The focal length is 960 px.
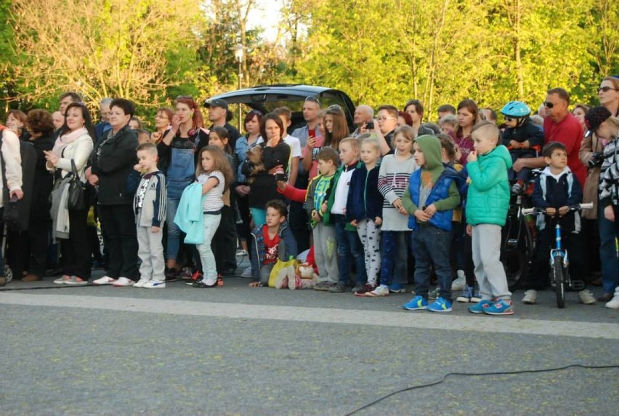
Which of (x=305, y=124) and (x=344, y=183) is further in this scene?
(x=305, y=124)

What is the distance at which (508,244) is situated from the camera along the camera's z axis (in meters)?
10.5

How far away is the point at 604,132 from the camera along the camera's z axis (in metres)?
9.98

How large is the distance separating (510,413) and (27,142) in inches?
360

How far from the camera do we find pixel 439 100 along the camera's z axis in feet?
123

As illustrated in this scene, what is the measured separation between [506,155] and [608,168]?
1142 mm

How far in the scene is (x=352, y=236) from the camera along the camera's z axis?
1096cm

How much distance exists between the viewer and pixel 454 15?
37.2 m

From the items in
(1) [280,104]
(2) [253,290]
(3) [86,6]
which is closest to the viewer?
(2) [253,290]

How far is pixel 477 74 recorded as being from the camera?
121 feet

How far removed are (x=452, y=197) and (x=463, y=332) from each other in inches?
79.7

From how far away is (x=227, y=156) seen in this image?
12.9 metres

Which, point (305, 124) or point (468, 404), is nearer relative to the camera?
point (468, 404)

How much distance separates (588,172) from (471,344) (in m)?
4.29

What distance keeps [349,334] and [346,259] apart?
11.7ft

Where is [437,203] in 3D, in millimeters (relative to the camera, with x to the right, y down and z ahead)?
(1224, -45, 9258)

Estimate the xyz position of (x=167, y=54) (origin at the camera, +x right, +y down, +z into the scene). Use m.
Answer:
(-6.53, -7.06, 44.34)

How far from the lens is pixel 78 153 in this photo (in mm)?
12086

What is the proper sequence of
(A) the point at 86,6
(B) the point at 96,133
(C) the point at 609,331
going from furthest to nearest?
(A) the point at 86,6 > (B) the point at 96,133 > (C) the point at 609,331

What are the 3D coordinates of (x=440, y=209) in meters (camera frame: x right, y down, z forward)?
(1.26, 0.01, 9.28)

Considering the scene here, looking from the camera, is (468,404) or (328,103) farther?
(328,103)

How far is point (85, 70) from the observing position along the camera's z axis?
37156 mm

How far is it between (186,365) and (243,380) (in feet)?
2.04
